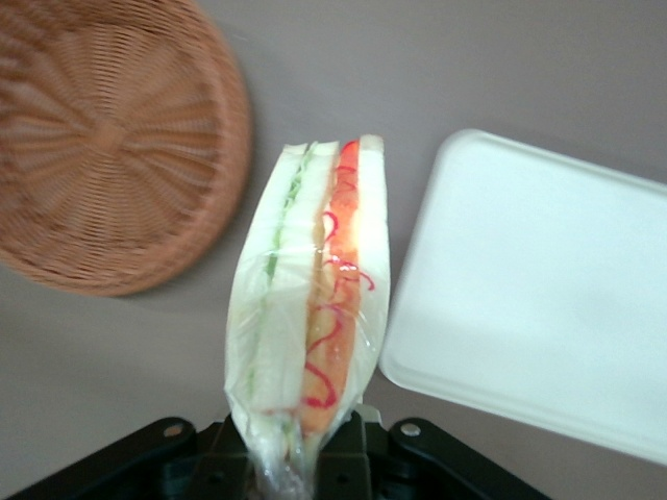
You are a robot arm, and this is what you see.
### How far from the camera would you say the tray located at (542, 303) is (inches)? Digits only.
16.1

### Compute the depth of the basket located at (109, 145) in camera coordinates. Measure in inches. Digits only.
15.4

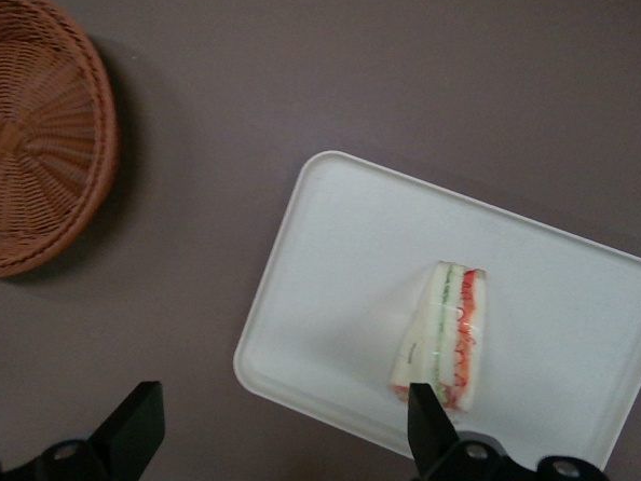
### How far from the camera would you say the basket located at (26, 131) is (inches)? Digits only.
17.9

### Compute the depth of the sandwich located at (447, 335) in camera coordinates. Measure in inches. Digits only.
16.2

